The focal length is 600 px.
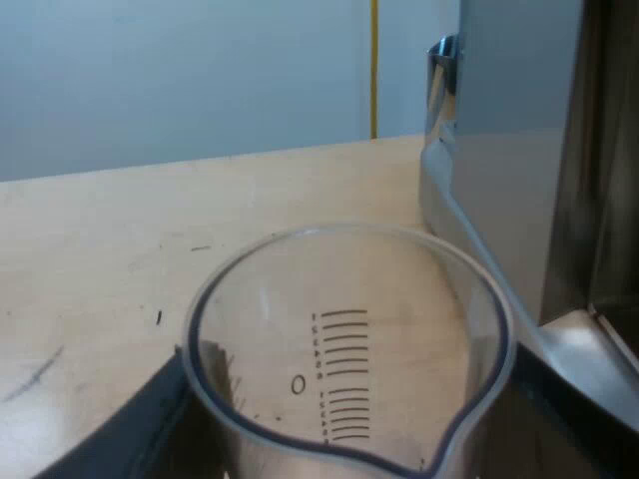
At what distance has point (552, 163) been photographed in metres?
0.212

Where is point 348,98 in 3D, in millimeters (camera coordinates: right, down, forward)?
(32, -231, 894)

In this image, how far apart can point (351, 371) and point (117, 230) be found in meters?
0.328

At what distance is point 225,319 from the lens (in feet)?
0.374

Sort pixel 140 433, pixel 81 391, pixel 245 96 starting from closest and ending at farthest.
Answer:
pixel 140 433 → pixel 81 391 → pixel 245 96

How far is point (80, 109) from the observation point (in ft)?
2.739

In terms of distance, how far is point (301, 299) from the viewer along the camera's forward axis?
124 millimetres

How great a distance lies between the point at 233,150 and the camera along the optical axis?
0.901m

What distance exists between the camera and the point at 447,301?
0.115 meters

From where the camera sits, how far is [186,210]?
438 mm

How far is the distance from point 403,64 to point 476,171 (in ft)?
2.106

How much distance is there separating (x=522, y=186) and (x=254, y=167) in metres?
0.290

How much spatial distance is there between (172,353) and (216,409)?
0.760 ft

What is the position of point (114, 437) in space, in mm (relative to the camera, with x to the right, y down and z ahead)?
(-29, 25, 83)

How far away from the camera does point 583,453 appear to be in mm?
76

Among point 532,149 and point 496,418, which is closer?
point 496,418

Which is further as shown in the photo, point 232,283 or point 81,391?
point 81,391

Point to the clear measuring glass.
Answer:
(339,330)
